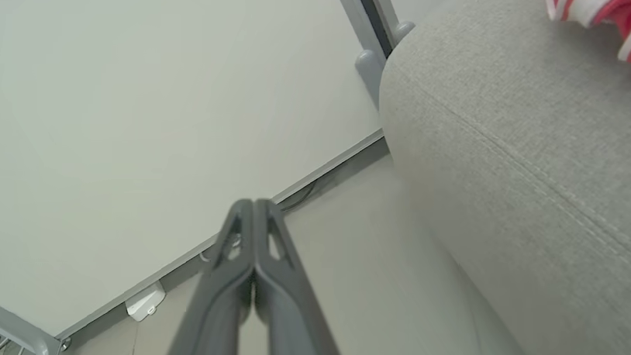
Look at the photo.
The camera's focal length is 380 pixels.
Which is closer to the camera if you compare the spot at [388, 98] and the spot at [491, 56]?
spot at [491, 56]
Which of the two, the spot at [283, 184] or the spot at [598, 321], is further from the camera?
spot at [283, 184]
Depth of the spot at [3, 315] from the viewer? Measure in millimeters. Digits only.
735
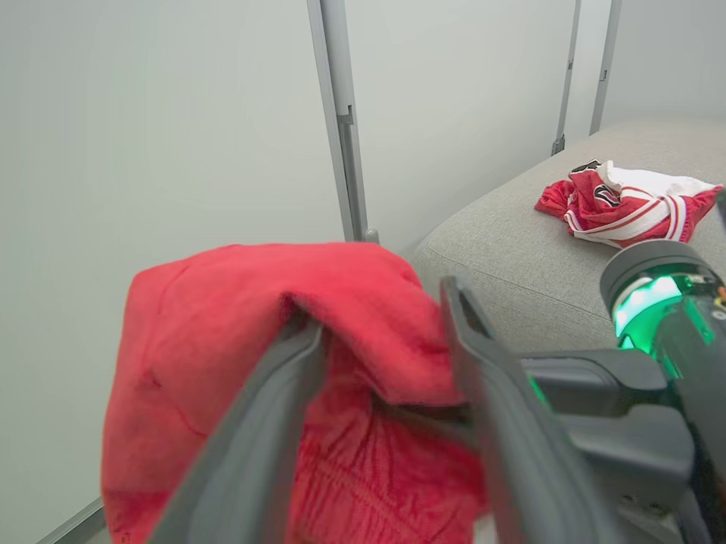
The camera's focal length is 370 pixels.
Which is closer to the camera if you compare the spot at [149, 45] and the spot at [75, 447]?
spot at [149, 45]
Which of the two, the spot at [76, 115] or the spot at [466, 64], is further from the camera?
spot at [466, 64]
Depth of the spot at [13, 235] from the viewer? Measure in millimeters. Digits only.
411
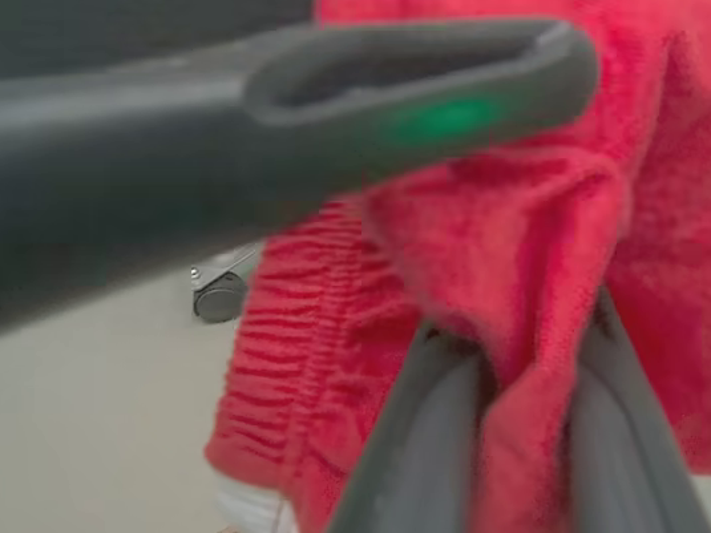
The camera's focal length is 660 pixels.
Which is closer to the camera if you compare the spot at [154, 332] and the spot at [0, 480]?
spot at [0, 480]
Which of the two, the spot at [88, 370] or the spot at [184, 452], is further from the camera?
spot at [88, 370]
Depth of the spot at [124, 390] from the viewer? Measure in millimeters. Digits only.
805
